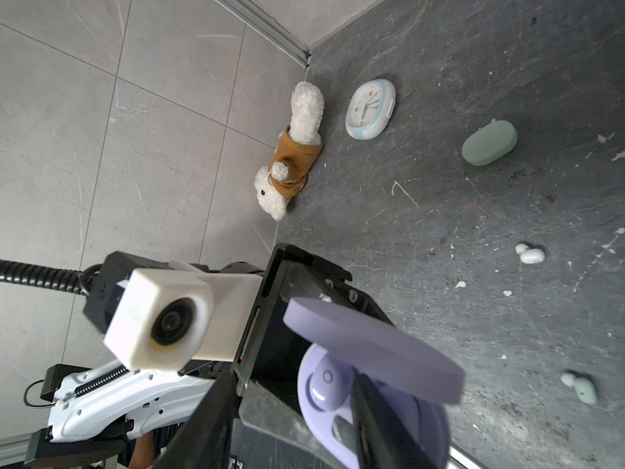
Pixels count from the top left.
Prompt: Is it the surface at <263, 245> or the surface at <31, 120> that's closer to the camera?
(A) the surface at <263, 245>
(B) the surface at <31, 120>
Response: B

Prompt: Is it the surface at <535, 222> or the surface at <80, 79> that's closer to the camera?
(A) the surface at <535, 222>
(B) the surface at <80, 79>
Response: A

Prompt: Is it the surface at <360, 446> or the surface at <25, 333> that's closer to the camera?
(A) the surface at <360, 446>
(B) the surface at <25, 333>
Response: A

Prompt: how far between the surface at <535, 222> and the surface at <80, 79>
(A) 42 centimetres
(B) 81 centimetres
Response: B

Prompt: What depth does the camera see the surface at <124, 277> at?
(A) 10 centimetres
(B) 5 centimetres
(C) 2 centimetres
Response: A

